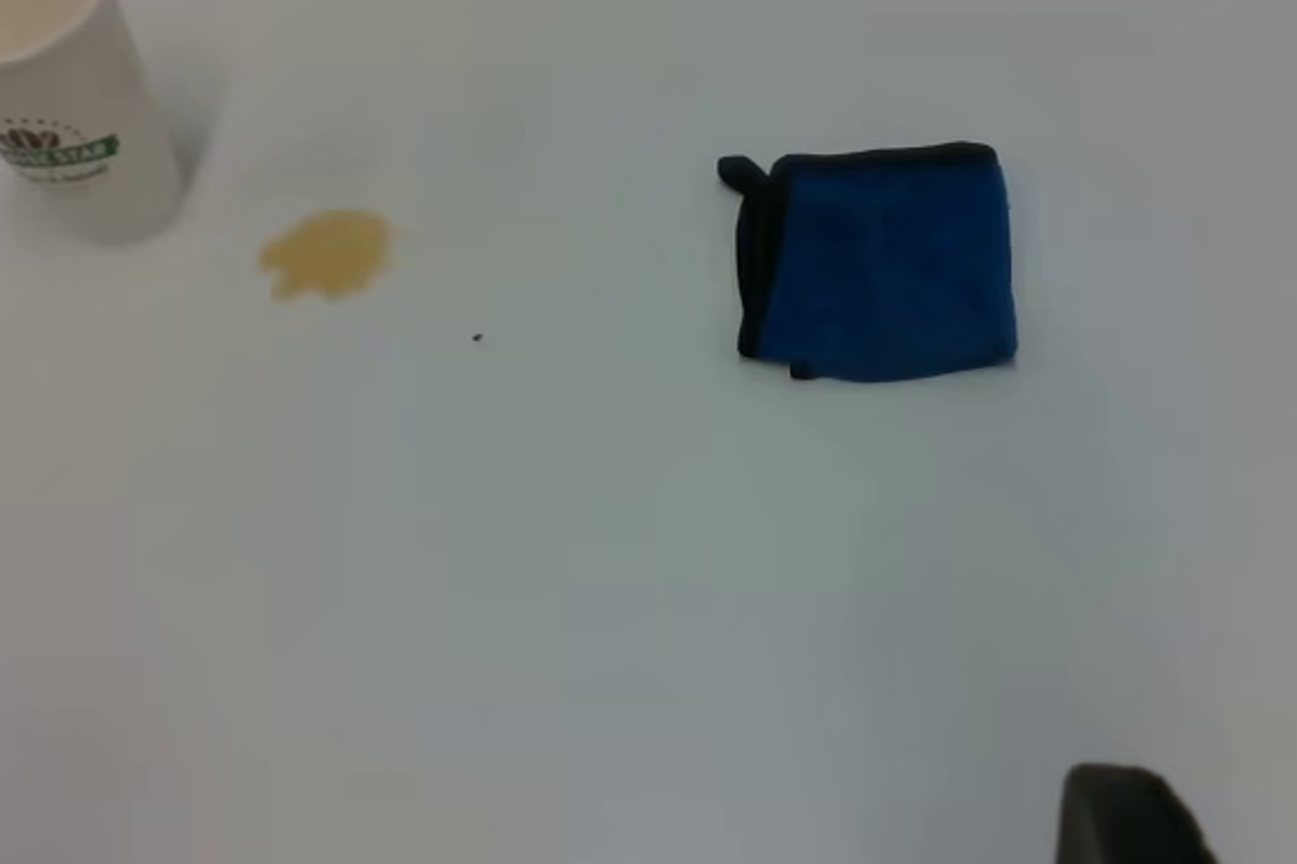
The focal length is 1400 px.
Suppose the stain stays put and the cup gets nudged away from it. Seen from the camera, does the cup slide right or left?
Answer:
Left.
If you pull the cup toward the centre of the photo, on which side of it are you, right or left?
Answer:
Right.
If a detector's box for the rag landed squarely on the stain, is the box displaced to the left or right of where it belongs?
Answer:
Left.
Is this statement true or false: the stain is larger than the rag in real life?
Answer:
False.
